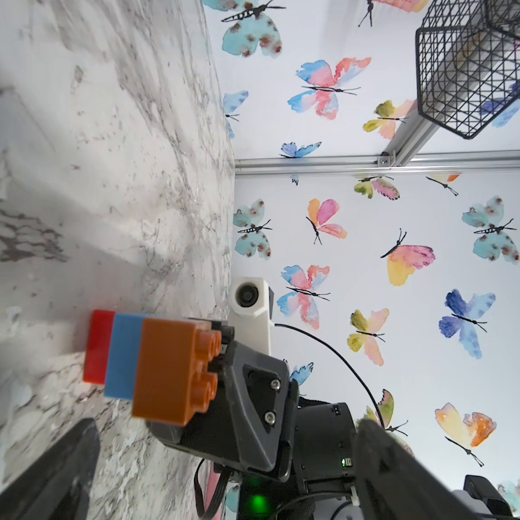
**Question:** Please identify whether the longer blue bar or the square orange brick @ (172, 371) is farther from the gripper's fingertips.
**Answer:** the longer blue bar

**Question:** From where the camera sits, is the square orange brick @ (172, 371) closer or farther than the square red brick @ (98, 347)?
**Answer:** closer

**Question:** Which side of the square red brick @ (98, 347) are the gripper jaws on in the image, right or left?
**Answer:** right

